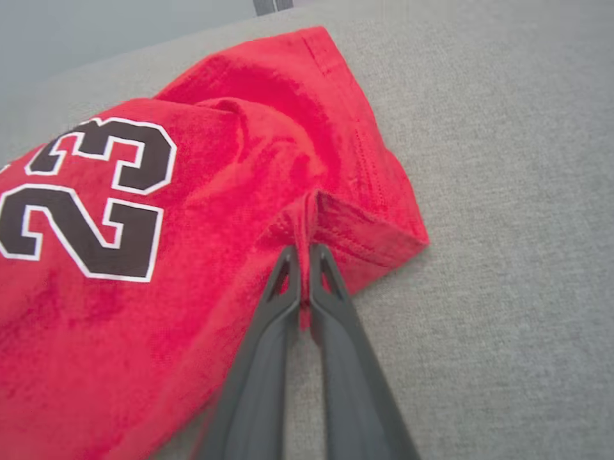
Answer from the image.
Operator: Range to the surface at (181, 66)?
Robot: 30.5 cm
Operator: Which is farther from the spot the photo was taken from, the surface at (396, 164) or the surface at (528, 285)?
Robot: the surface at (396, 164)
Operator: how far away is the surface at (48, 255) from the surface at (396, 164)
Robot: 19.2 cm
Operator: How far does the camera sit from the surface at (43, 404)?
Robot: 14.3 cm
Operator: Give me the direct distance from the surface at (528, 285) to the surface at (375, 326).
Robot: 7.3 cm
